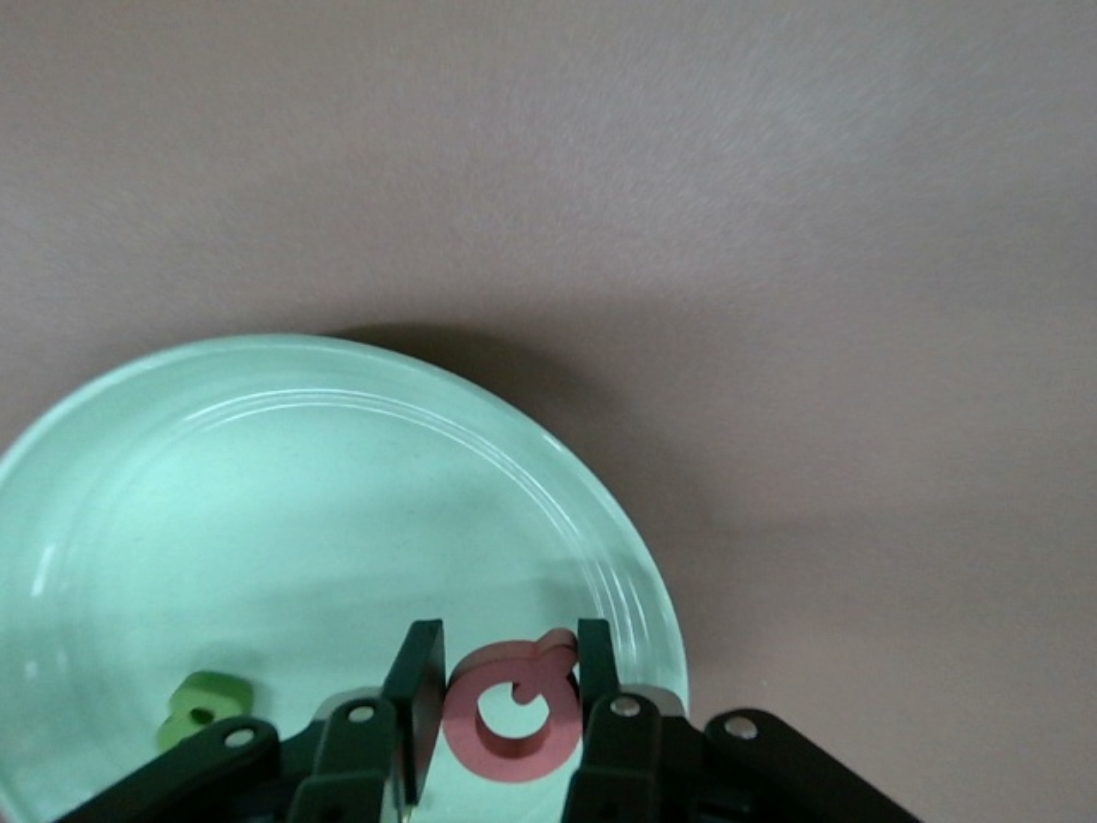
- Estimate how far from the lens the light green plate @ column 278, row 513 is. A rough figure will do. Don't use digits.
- nineteen centimetres
